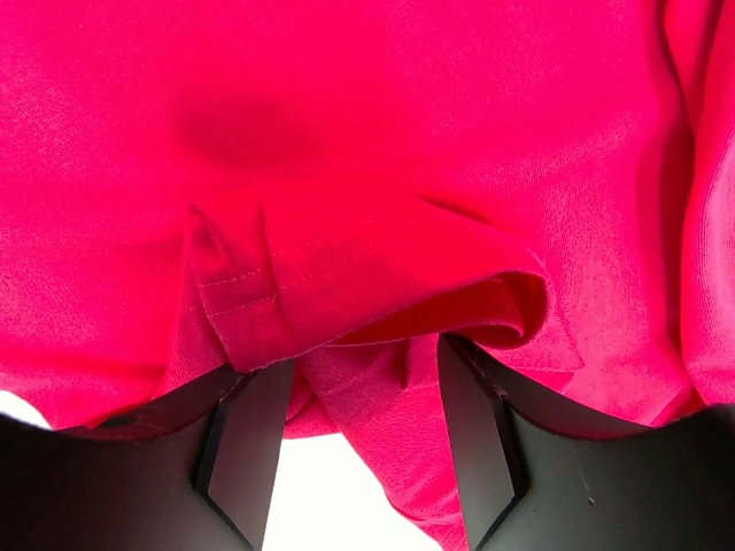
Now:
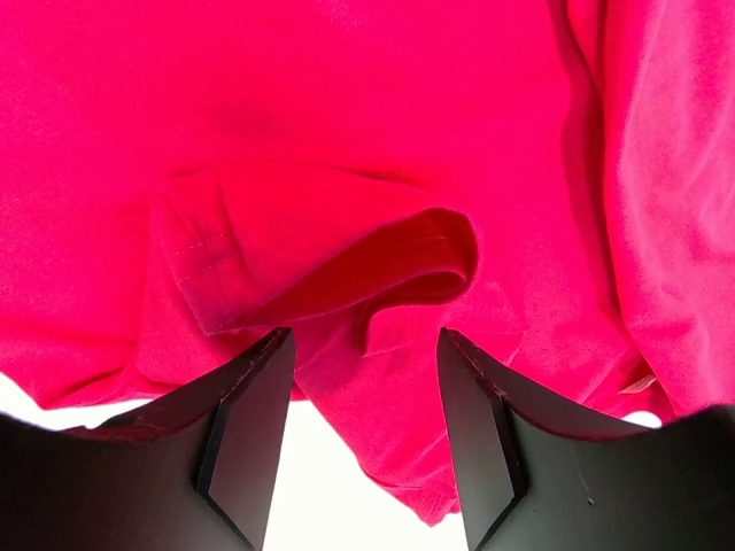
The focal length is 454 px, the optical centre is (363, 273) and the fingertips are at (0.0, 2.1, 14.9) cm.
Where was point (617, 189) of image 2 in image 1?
[702, 225]
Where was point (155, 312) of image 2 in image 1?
[185, 343]
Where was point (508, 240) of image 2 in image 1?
[568, 271]
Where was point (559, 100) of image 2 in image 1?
[643, 121]
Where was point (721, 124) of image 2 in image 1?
out of view
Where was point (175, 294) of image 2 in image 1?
[206, 327]
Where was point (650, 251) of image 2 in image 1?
[728, 291]
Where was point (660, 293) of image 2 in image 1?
[733, 336]
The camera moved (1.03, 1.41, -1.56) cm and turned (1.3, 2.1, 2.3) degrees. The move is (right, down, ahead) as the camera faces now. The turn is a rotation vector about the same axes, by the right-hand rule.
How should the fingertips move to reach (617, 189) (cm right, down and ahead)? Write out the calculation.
In image 1: (702, 225)
Lens distortion: small
Corrected for the turn = (702, 225) rotated by (-1.3, -2.1, -2.3) degrees = (674, 224)
Parallax in x = 674 - 617 = 57 px
Pixels from centre = 674 - 363 = 311 px
Depth = (focal length * move right - pixels from centre * move ahead) / parallax = (454 * 1.03 - 311 * (-1.56)) / 57 = (467.62 - (-485.16)) / 57 = 952.78 / 57 = 16.7 cm
Right of the camera = (x - centre x) * depth / focal length = (617 - 363) * 16.7 / 454 = 9.3 cm
Down from the camera = (y - centre y) * depth / focal length = (189 - 273) * 16.7 / 454 = -3.1 cm
From the fingertips = (right, down, depth) - fingertips = (9.3, -3.1, 16.7) - (0.0, 2.1, 14.9) = (9.3, -5.2, 1.8) cm
Between the fingers? no
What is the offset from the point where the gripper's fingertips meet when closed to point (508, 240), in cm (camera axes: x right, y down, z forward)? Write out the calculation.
In image 1: (568, 271)
Lens distortion: small
Corrected for the turn = (568, 271) rotated by (-1.3, -2.1, -2.3) degrees = (548, 273)
Parallax in x = 548 - 508 = 40 px
Pixels from centre = 548 - 363 = 185 px
Depth = (focal length * move right - pixels from centre * move ahead) / parallax = (454 * 1.03 - 185 * (-1.56)) / 40 = (467.62 - (-288.6)) / 40 = 756.22 / 40 = 18.9 cm
Right of the camera = (x - centre x) * depth / focal length = (508 - 363) * 18.9 / 454 = 6.0 cm
Down from the camera = (y - centre y) * depth / focal length = (240 - 273) * 18.9 / 454 = -1.4 cm
From the fingertips = (right, down, depth) - fingertips = (6.0, -1.4, 18.9) - (0.0, 2.1, 14.9) = (6.0, -3.5, 4.0) cm
Between the fingers? no
